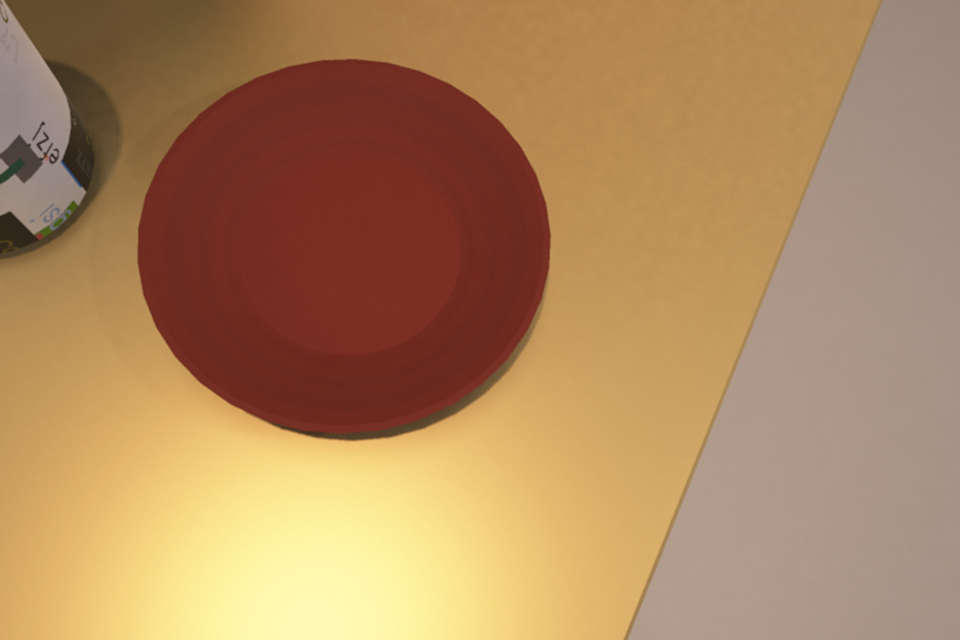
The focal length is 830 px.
estimated depth of pixel (x=837, y=154) ... 1.491 m
the plate near (x=343, y=246) range from camera ... 0.356 m
camera range to pixel (x=215, y=402) ... 0.334 m
